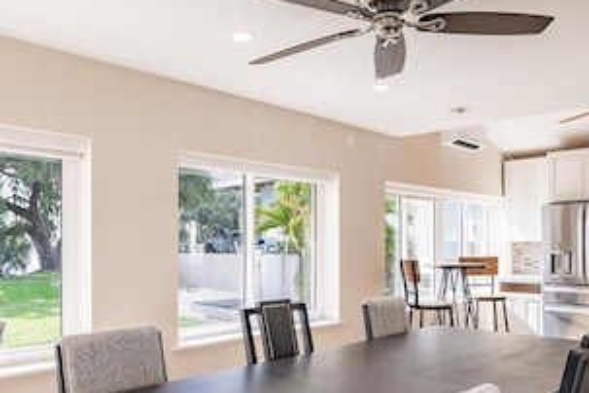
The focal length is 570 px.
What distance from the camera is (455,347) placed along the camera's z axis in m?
2.92

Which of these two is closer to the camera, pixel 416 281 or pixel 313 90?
pixel 313 90

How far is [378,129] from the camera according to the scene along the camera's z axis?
539 cm

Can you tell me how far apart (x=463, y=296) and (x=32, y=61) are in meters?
4.98

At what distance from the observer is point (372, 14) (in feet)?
7.38

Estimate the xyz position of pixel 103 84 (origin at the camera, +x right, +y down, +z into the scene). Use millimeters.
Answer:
(-1133, -650, 3335)

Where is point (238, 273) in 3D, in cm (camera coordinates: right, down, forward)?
(-46, 61, 440)

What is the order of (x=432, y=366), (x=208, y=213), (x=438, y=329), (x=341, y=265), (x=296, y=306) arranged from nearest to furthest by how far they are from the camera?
(x=432, y=366) < (x=296, y=306) < (x=438, y=329) < (x=208, y=213) < (x=341, y=265)

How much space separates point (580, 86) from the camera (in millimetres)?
4092

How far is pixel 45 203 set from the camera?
3164 mm

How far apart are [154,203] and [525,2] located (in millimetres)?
2263

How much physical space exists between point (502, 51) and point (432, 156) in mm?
3060

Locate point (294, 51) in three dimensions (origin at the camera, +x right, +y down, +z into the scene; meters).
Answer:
(-0.01, -0.60, 2.46)

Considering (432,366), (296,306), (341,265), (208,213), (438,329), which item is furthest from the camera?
(341,265)

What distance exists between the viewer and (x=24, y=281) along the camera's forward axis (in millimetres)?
3048

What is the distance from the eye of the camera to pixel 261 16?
275 centimetres

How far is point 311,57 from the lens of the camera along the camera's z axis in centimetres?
336

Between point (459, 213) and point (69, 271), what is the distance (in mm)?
5154

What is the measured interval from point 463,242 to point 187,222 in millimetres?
4338

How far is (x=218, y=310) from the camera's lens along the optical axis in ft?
13.8

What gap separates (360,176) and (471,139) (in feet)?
6.03

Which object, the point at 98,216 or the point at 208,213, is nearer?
the point at 98,216

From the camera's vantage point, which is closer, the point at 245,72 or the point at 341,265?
the point at 245,72
